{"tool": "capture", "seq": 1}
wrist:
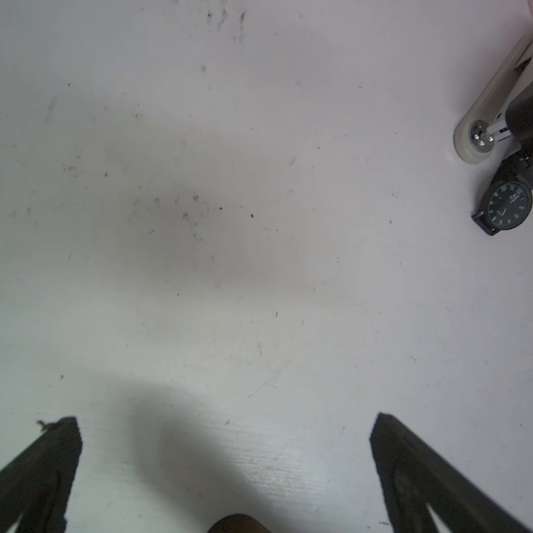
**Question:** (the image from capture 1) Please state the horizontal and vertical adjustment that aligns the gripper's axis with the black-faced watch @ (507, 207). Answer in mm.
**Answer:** Right 244 mm, up 11 mm.

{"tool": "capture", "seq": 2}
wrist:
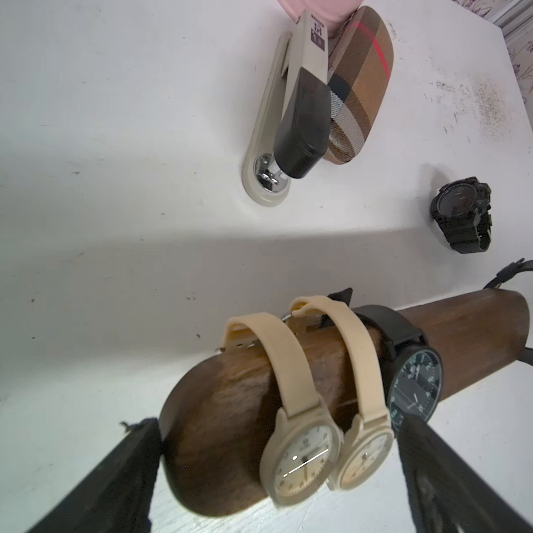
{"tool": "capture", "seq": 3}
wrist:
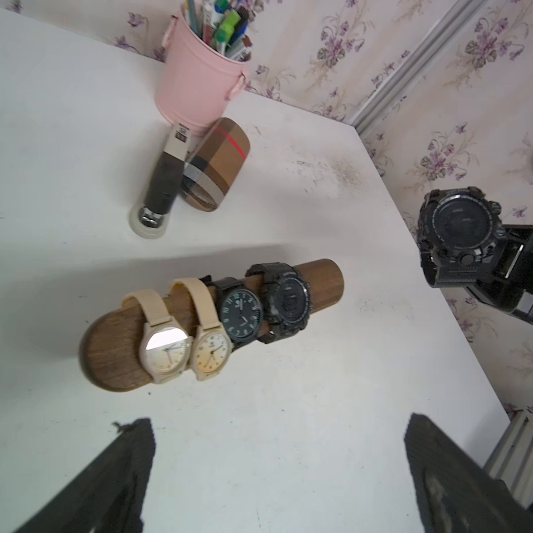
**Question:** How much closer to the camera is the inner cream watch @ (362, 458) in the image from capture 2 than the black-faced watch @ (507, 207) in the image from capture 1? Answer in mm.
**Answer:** 142 mm.

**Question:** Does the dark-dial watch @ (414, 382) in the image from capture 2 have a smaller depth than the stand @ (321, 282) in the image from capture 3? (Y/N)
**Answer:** Y.

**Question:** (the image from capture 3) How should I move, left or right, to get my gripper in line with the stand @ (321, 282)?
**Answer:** Right.

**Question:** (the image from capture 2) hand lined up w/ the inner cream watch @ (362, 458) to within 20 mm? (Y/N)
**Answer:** N.

